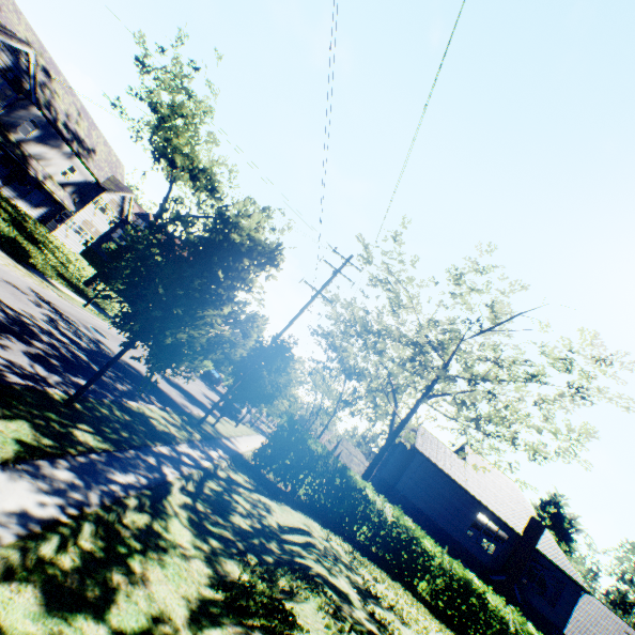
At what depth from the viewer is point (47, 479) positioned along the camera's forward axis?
5086mm

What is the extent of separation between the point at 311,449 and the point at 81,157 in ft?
112

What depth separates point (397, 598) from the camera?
1217cm

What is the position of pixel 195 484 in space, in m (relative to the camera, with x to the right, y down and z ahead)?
(-3.46, 4.74, 9.63)

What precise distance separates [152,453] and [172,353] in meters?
2.79

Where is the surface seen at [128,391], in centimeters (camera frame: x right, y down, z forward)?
(-703, 278, 1281)

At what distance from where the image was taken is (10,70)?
2417cm

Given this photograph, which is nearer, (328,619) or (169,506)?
(328,619)

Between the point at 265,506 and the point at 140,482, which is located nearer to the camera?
the point at 140,482

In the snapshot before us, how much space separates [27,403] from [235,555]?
527cm

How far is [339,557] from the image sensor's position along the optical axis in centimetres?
1210

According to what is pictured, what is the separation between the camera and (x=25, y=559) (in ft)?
12.3

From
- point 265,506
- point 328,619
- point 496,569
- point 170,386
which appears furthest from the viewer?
point 496,569

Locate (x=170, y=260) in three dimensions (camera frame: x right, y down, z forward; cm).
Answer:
(-319, -123, 750)

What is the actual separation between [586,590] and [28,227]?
163ft

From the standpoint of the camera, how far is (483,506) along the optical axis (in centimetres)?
2601

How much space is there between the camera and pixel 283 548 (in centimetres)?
973

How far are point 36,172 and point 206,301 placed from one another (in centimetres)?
3254

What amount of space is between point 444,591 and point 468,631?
6.32 ft

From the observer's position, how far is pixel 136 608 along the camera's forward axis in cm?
435

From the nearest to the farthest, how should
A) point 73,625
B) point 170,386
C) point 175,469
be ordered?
point 73,625 → point 175,469 → point 170,386

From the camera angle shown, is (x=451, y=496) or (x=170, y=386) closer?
(x=170, y=386)

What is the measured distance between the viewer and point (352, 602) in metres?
8.73
